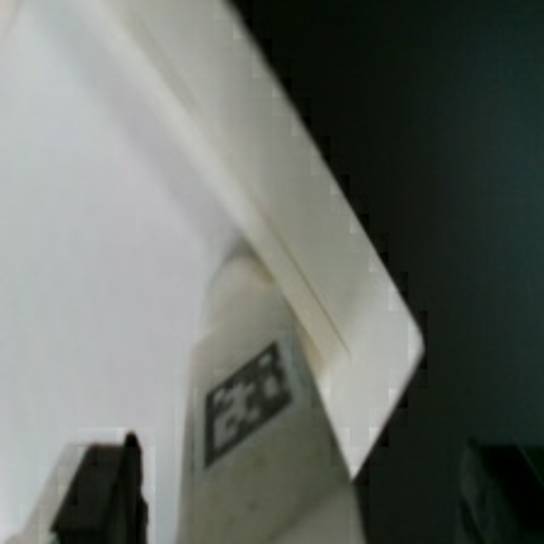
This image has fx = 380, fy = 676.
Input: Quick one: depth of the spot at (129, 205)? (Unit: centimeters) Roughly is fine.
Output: 14 centimeters
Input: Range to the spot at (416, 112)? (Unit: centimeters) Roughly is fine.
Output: 16 centimeters
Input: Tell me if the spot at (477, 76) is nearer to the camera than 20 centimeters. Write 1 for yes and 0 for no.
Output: 1
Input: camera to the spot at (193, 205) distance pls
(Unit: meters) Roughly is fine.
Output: 0.14 meters
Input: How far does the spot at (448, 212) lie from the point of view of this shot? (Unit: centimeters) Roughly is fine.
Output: 17 centimeters
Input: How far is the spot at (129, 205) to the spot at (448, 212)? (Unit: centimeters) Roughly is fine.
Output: 13 centimeters
